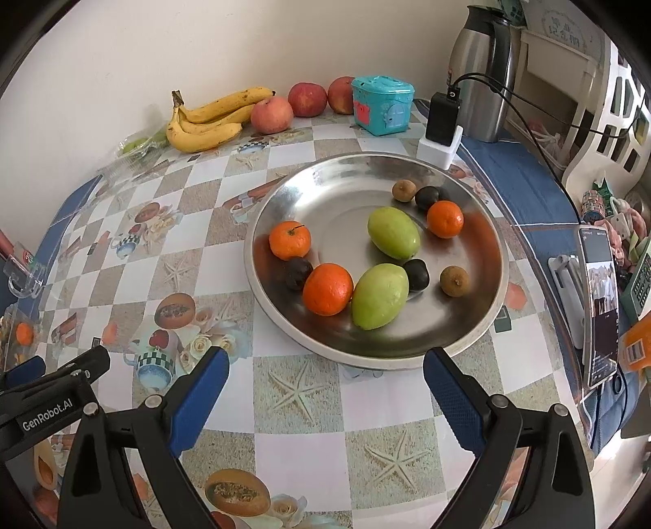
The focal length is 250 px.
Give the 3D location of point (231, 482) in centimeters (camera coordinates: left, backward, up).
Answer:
(7.0, -13.1, -15.2)

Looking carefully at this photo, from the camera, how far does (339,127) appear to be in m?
0.358

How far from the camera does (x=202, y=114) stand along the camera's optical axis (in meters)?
0.359

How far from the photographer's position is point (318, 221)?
251 mm

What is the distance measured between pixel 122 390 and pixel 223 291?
0.513ft

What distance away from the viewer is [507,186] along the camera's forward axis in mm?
269

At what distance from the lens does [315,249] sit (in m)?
0.235

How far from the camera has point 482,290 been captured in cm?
18.0

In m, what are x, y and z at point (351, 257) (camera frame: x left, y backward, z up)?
(-0.025, -0.227, 0.021)

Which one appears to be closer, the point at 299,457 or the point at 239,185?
the point at 299,457

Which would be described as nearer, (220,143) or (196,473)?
(196,473)

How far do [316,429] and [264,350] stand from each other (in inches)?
2.91

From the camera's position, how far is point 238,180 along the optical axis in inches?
11.96

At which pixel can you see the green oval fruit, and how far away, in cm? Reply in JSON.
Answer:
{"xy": [381, 300], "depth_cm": 16.8}

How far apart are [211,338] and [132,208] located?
12.18 inches

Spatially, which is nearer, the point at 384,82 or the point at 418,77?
the point at 384,82

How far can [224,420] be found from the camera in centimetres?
16.1

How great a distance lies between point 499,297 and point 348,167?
0.678 feet

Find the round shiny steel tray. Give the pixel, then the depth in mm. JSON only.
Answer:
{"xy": [499, 260], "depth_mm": 176}
